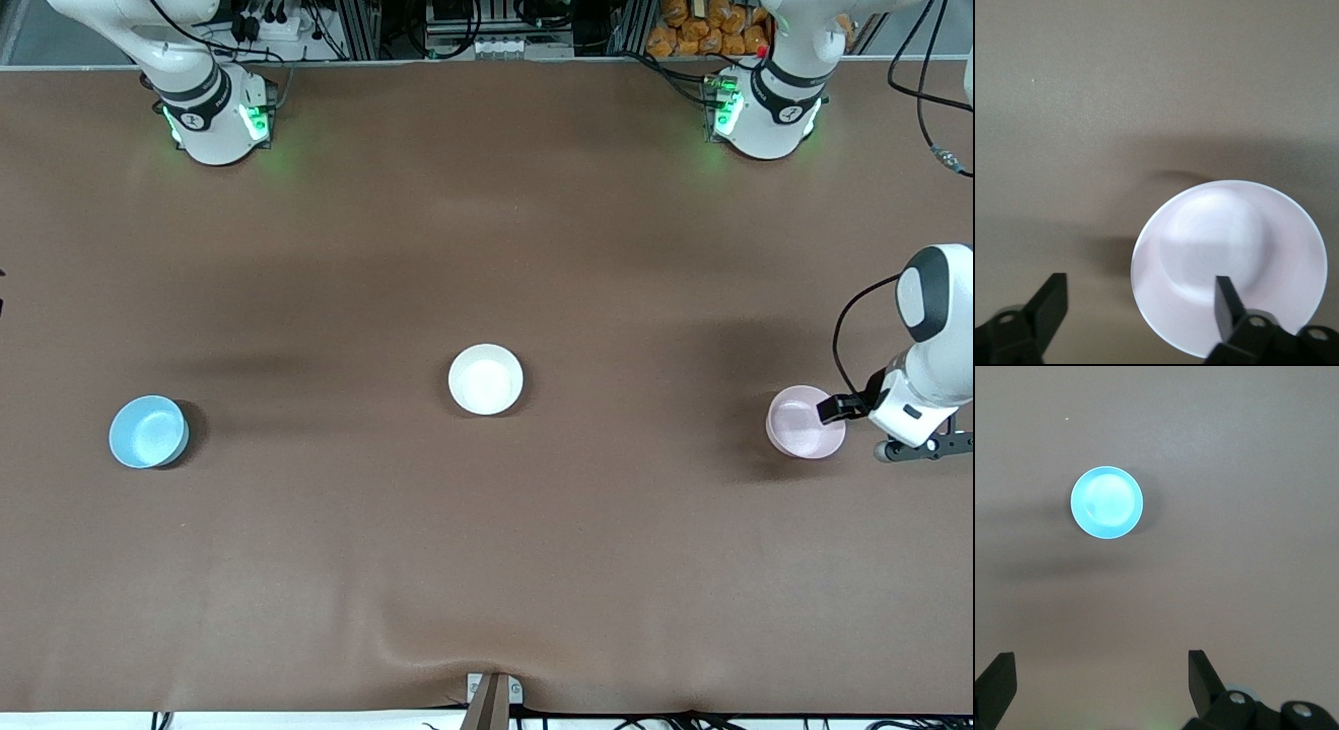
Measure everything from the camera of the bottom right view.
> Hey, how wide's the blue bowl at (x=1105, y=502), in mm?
125
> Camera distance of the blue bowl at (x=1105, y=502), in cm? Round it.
53
